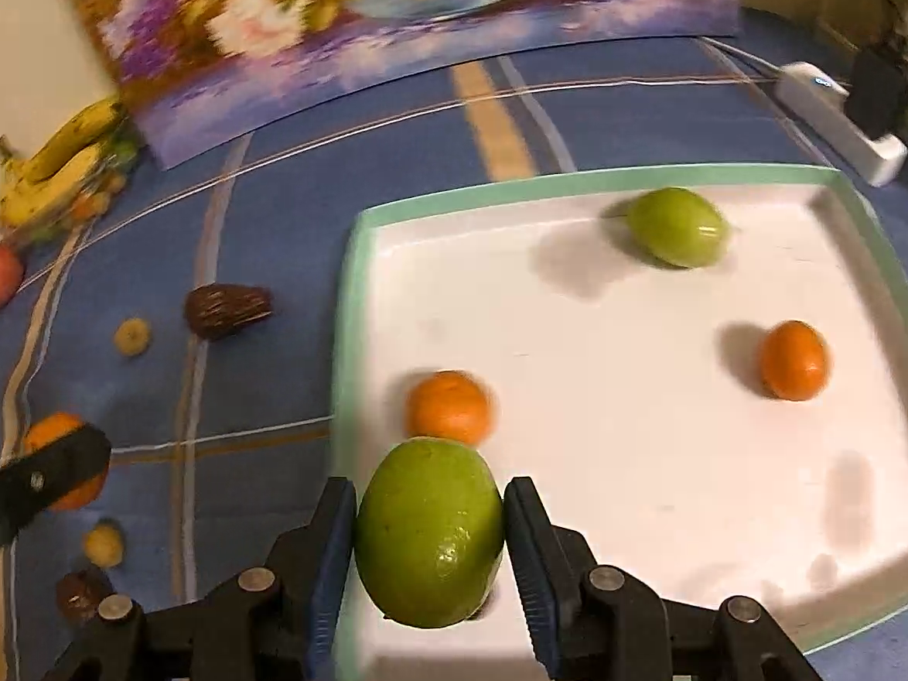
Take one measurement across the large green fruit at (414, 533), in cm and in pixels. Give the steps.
Actual span ≈ 3.3 cm
Edge pixels: (355, 533), (503, 533)
Span in the image = 503 - 355 = 148 px
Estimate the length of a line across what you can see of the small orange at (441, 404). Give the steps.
Actual span ≈ 3.5 cm
Edge pixels: (405, 399), (494, 413)
Span in the image = sqrt((494 - 405)^2 + (413 - 399)^2) = 90 px
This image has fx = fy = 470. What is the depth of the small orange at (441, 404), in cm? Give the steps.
Depth = focal length * actual span / span in the image = 470 * 3.5 / 90 = 18.3 cm
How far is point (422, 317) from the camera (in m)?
0.234
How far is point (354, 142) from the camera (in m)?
0.316
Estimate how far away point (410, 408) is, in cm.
18.6
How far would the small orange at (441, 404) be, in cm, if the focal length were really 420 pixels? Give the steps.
Depth = focal length * actual span / span in the image = 420 * 3.5 / 90 = 16.3 cm
